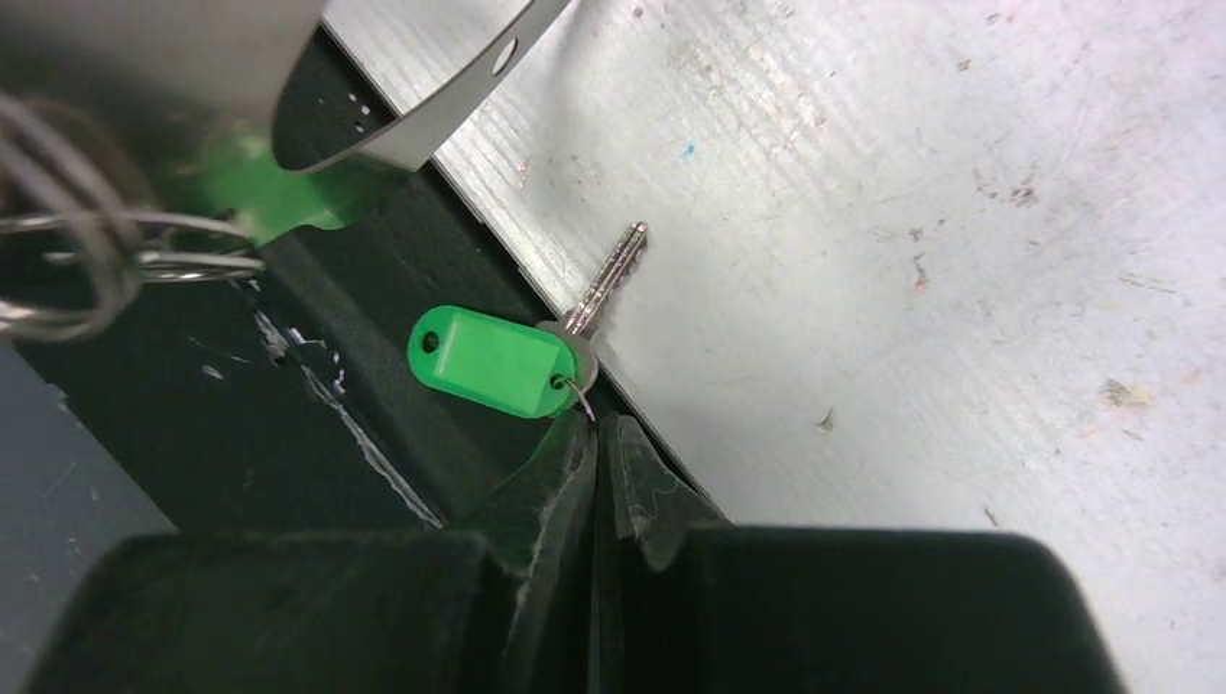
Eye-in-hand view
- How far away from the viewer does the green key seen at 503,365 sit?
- It's about 6.2 in away.
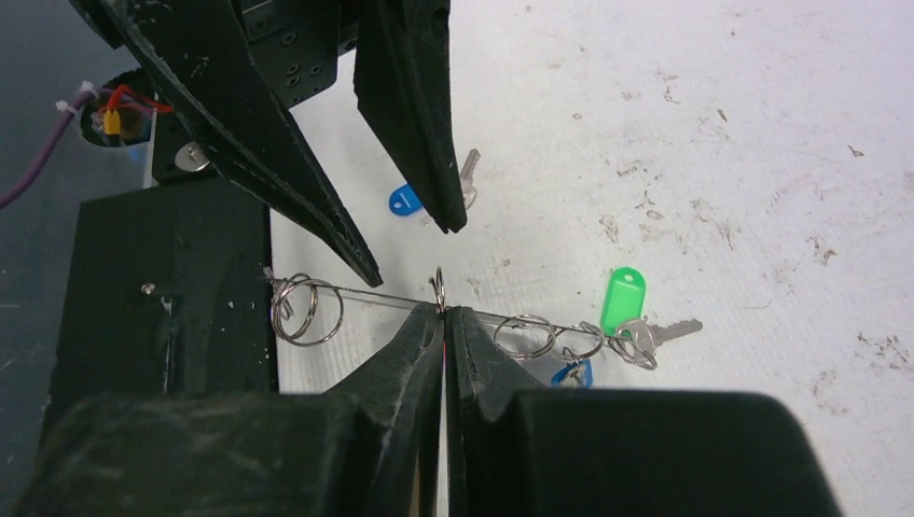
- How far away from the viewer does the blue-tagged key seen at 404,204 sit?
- It's about 12.9 in away.
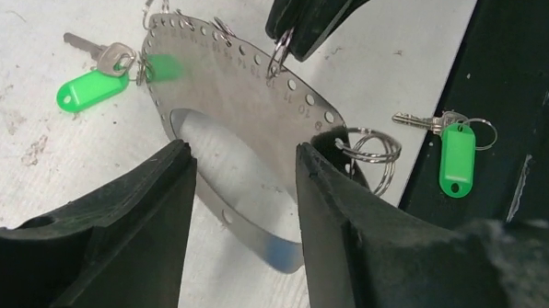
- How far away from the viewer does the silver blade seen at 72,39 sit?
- It's about 10.9 in away.
